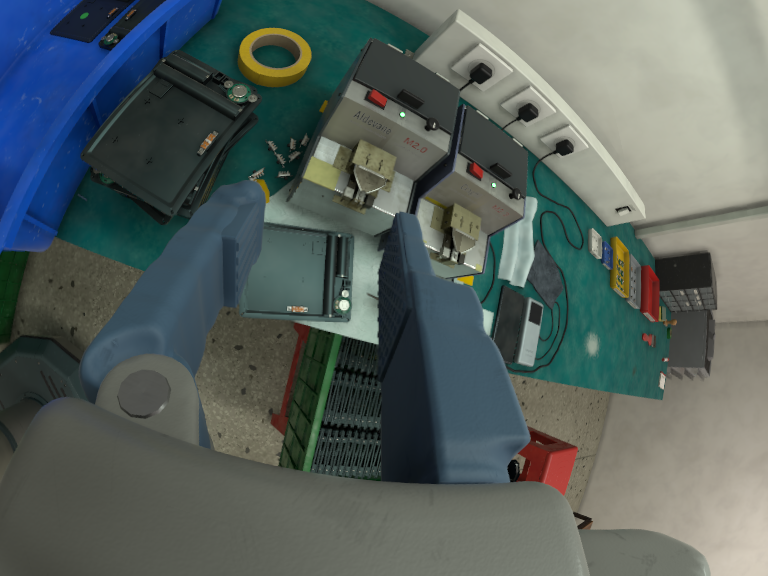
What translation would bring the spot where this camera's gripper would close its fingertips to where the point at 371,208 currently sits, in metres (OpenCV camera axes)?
(-0.015, -0.070, 0.217)

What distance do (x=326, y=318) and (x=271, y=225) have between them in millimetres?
138

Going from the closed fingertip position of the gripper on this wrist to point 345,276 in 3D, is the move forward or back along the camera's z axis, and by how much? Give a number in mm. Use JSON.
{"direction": "forward", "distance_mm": 272}

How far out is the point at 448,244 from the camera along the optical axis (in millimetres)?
397

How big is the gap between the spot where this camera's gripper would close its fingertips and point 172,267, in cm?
9.4

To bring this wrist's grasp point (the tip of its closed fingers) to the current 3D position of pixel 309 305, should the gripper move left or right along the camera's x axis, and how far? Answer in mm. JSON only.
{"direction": "left", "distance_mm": 95}

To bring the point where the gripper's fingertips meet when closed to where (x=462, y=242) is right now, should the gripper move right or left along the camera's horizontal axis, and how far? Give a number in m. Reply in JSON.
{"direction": "right", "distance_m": 0.098}

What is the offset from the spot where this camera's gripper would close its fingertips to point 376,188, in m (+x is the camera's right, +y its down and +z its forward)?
(-0.009, -0.087, 0.194)

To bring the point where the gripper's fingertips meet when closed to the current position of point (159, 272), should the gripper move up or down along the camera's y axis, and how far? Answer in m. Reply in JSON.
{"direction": "down", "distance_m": 0.017}

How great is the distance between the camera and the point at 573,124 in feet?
1.740

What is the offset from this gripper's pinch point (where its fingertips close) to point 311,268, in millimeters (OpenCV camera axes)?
(-93, -4, 261)

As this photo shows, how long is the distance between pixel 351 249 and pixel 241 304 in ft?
0.533

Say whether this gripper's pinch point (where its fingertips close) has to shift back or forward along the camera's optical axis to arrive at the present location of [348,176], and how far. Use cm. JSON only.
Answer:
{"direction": "forward", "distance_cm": 20.1}

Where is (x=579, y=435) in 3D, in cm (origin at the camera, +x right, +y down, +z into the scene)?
(154.3, 116.4, 202.7)

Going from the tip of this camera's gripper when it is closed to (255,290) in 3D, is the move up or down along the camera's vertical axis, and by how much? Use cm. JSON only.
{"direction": "down", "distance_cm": 2.4}

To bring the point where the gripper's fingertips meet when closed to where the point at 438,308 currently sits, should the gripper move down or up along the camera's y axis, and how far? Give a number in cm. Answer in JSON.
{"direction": "down", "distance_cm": 2.6}

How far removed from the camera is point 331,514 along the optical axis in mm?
28

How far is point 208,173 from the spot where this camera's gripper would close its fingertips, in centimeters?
20.5

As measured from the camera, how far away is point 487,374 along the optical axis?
0.204 feet

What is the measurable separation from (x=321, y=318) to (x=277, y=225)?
13.1 centimetres
